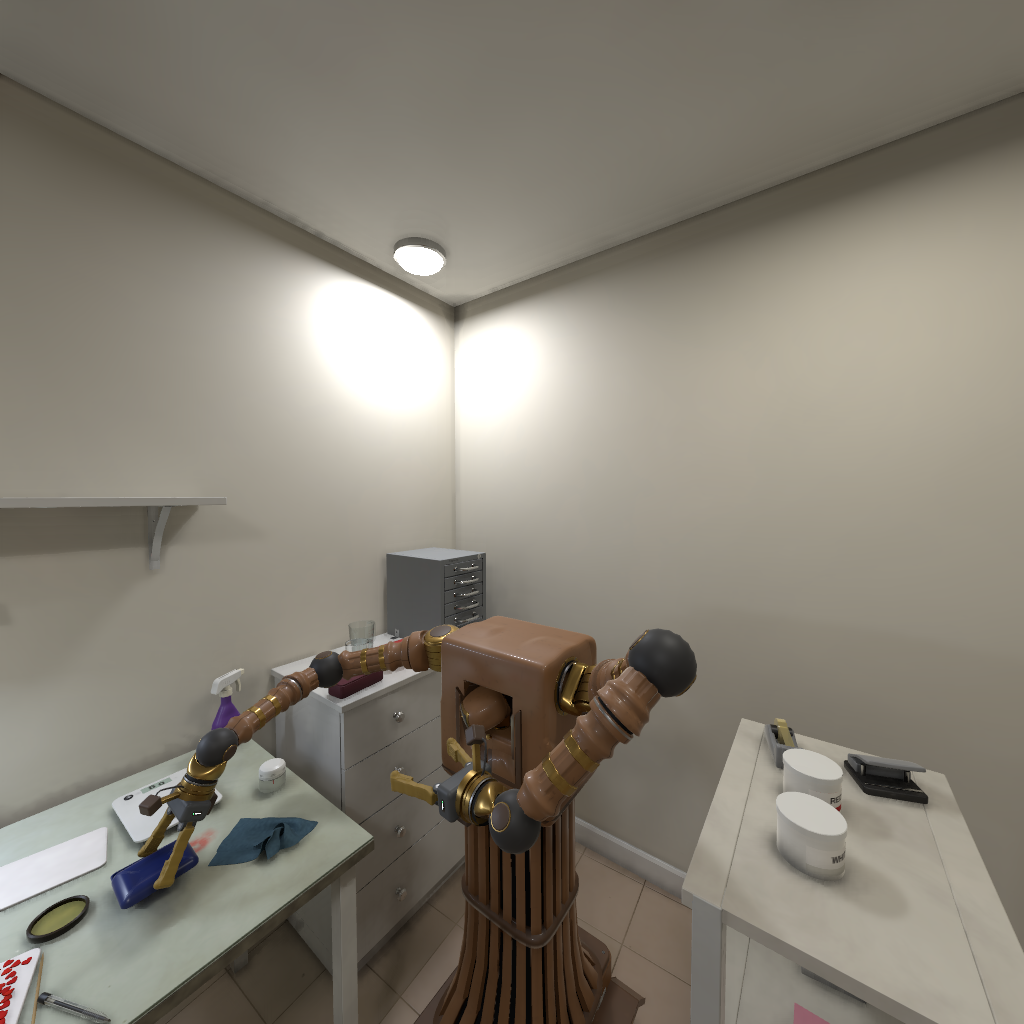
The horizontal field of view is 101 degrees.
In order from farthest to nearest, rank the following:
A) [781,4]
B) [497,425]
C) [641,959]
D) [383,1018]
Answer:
[497,425]
[641,959]
[383,1018]
[781,4]

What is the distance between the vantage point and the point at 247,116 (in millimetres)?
1083

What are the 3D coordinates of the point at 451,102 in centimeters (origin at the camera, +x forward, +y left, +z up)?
(104.6, 15.2, 102.9)

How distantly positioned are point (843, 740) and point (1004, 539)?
0.704m

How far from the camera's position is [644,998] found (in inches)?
46.03

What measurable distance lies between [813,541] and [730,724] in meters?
0.692

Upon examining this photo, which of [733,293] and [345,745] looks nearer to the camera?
[345,745]

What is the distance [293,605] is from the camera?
1.540 meters

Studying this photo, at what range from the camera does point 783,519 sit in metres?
1.342

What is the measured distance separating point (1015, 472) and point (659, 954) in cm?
177.3

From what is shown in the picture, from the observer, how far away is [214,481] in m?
1.331

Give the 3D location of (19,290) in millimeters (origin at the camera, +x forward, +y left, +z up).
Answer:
(1001, 1185, 533)

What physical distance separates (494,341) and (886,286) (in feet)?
4.709

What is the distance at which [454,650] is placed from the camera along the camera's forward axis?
1001 millimetres

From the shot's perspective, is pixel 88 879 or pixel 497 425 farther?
pixel 497 425

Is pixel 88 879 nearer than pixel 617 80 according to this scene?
Yes

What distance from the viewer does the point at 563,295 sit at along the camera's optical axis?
5.874ft

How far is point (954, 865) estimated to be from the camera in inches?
28.82

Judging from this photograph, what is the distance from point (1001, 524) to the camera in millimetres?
1064

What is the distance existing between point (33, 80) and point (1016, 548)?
2.657m

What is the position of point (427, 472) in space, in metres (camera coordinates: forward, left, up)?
(2.050, 0.416, 0.195)

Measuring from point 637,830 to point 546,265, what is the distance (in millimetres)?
2363

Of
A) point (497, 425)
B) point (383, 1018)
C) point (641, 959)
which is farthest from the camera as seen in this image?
point (497, 425)
